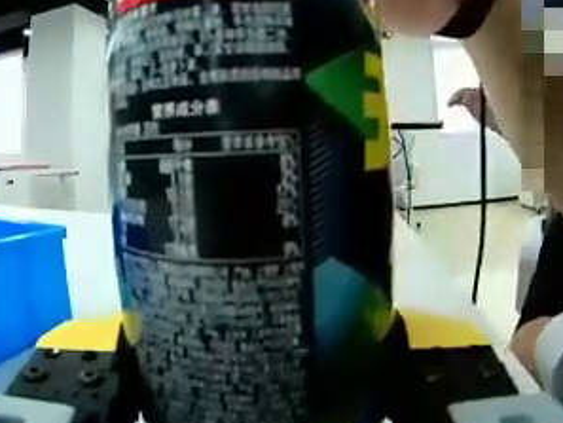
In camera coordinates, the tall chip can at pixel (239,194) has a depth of sixty-five millimetres.
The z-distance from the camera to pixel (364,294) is seventy-nine millimetres.
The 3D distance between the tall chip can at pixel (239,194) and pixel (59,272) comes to two hundred thirty-nine millimetres.
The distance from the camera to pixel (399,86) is three thousand nine hundred ninety millimetres.
